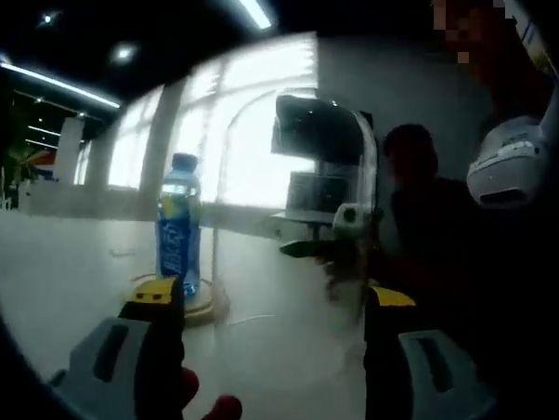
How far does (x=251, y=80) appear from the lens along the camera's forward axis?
5.503 ft

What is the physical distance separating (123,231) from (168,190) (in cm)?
65.2

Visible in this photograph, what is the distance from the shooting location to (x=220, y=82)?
1858mm

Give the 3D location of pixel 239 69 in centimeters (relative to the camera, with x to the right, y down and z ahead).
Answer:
(-46.0, -158.0, 177.1)

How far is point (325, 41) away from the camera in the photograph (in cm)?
138.5

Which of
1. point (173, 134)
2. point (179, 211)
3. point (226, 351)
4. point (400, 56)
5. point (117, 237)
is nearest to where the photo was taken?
point (226, 351)

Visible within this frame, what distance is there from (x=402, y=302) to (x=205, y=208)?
71.87 inches

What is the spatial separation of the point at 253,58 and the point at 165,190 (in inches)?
87.99

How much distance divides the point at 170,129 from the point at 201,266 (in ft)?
7.920

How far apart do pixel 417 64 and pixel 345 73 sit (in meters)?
0.698

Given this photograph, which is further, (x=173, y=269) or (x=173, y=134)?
(x=173, y=134)

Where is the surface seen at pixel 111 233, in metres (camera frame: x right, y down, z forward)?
(-0.646, 0.102, 0.549)

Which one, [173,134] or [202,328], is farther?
[173,134]

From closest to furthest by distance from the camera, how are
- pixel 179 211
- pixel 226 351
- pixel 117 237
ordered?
pixel 226 351
pixel 179 211
pixel 117 237

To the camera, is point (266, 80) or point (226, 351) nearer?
point (226, 351)

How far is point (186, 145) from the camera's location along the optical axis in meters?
1.960

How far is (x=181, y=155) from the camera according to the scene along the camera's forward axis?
25.3 cm

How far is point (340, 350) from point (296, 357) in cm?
5.2

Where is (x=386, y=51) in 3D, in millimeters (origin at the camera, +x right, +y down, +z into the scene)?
(977, -1407, 1129)

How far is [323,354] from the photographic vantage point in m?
0.172

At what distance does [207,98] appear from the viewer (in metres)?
1.906

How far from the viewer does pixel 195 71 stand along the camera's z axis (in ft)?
6.965

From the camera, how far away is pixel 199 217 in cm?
27.0
